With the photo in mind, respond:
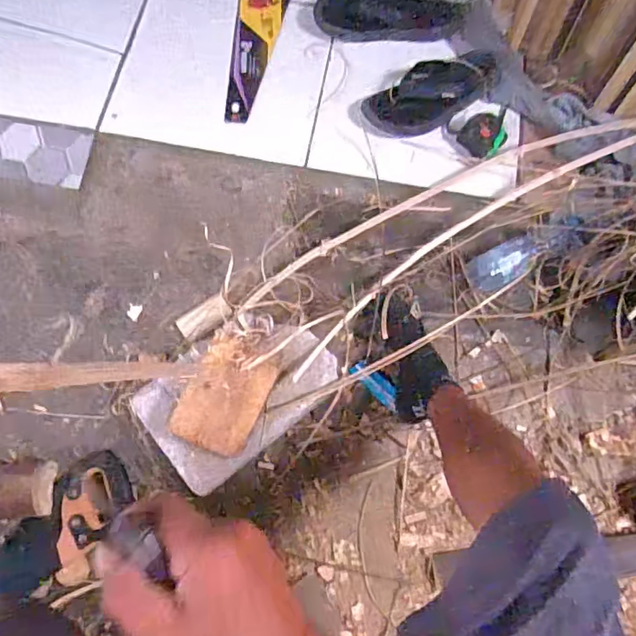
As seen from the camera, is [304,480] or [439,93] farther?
[439,93]

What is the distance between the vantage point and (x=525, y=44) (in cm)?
112.7

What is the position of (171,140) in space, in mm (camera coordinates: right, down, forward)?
(-282, -342, 1054)

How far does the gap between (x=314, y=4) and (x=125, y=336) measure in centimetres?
79.1

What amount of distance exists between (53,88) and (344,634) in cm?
112.0

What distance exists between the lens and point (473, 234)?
1.02m

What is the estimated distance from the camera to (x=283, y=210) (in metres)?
1.06

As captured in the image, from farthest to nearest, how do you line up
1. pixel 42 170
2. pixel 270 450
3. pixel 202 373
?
pixel 42 170, pixel 270 450, pixel 202 373

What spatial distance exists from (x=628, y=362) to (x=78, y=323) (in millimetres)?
987

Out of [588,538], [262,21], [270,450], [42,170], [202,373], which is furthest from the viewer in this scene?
[262,21]

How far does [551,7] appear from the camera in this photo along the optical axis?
1.08m

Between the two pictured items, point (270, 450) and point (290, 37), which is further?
point (290, 37)

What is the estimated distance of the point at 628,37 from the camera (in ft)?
3.20

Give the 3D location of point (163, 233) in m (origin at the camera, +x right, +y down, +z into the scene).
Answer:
(-0.296, -0.162, 1.048)

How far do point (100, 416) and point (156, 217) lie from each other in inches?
15.13

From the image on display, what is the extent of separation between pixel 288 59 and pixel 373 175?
31.3 centimetres

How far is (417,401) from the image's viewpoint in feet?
3.05

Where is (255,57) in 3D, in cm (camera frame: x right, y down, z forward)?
(-12.9, -53.3, 112.1)

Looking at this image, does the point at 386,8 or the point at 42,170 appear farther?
the point at 386,8

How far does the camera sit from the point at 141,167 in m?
1.06

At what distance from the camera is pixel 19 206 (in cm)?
103.1

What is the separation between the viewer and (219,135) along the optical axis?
1061mm

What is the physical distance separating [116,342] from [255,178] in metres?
0.40
